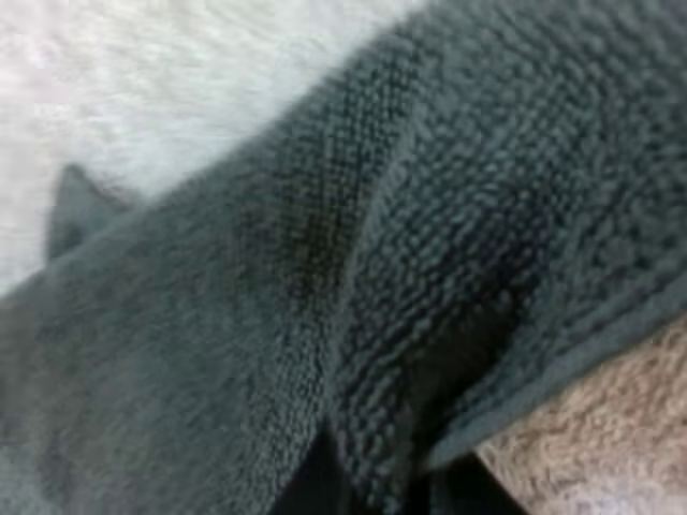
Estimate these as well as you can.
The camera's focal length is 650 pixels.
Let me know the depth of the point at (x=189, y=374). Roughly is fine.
I'd estimate 163 millimeters.
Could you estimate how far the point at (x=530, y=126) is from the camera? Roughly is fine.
It's about 98 millimeters away.
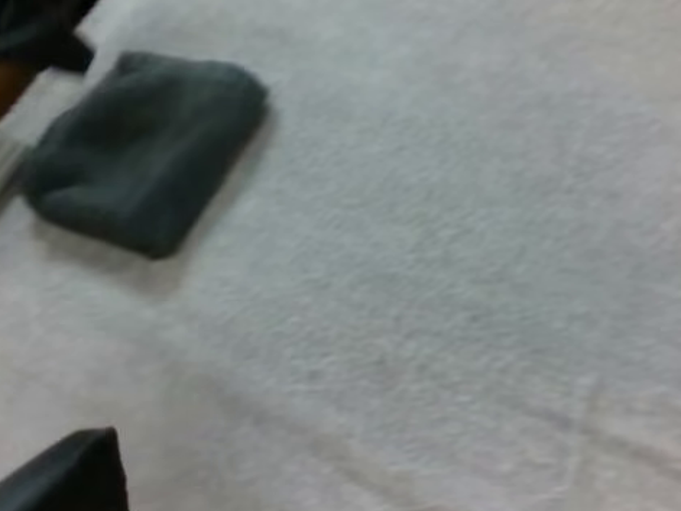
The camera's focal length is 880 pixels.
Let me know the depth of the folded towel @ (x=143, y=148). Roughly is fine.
I'd estimate 598 millimeters.
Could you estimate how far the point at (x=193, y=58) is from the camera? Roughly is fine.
It's about 687 millimeters away.
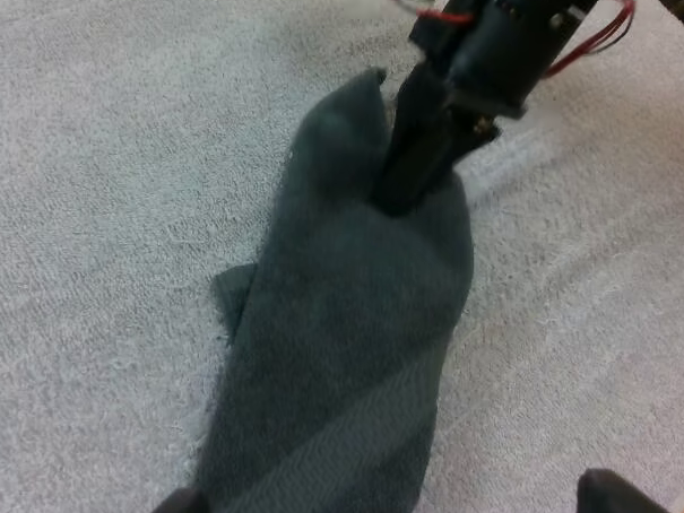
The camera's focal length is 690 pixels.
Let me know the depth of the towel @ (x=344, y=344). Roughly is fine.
I'd estimate 358 millimeters.
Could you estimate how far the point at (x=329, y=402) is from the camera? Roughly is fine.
It's about 344 millimeters away.
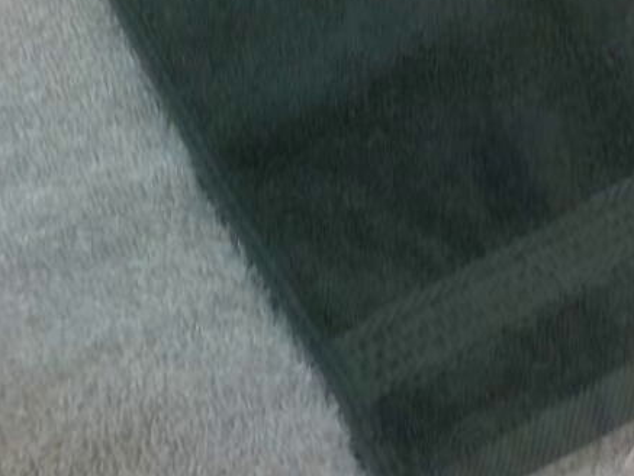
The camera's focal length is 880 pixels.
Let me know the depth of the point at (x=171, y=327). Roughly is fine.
I'd estimate 290 millimeters.
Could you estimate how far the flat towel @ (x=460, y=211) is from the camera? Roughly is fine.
It's about 315 millimeters away.
